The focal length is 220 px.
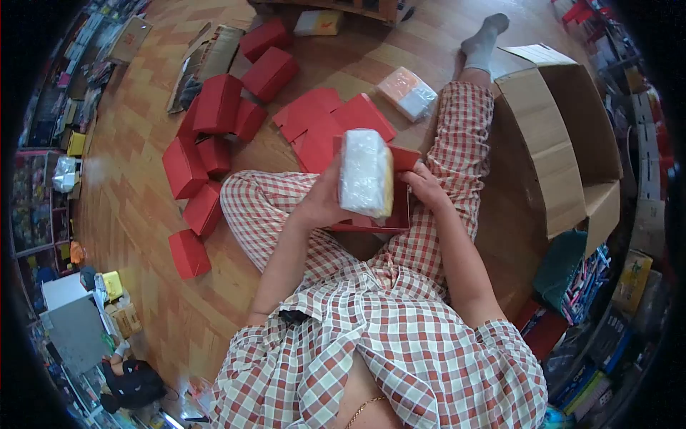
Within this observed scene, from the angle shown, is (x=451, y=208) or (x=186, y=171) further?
(x=186, y=171)

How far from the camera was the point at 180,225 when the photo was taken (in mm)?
642

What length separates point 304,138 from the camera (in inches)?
21.56

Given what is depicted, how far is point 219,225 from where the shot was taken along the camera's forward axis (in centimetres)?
64.7

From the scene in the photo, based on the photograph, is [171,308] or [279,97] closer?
[279,97]

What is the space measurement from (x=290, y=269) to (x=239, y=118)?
43.9cm

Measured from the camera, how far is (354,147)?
0.245 meters

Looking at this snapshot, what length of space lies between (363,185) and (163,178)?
849 millimetres

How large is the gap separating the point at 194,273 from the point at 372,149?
0.640 m

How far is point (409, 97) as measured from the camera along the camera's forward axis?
0.475 m

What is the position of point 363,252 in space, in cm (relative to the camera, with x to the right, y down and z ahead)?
(4.9, 9.8, 60.8)

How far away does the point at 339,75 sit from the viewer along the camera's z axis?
0.526 metres

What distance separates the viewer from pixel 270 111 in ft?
1.854

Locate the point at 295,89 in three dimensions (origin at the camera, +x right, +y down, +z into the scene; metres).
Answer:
(-0.147, -0.373, 0.547)

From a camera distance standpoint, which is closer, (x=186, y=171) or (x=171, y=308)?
(x=186, y=171)

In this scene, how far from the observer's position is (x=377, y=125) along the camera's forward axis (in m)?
0.522

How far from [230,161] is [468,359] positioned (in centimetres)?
70.9

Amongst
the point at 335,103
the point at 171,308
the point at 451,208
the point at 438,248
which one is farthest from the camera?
the point at 171,308

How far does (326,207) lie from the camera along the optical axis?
294mm

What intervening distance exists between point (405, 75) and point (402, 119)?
0.127 m

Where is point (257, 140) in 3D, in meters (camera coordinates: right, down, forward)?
(-0.258, -0.225, 0.576)

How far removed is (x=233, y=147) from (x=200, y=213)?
0.220 meters

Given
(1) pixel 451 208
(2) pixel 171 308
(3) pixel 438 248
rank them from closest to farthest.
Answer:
1. (1) pixel 451 208
2. (3) pixel 438 248
3. (2) pixel 171 308
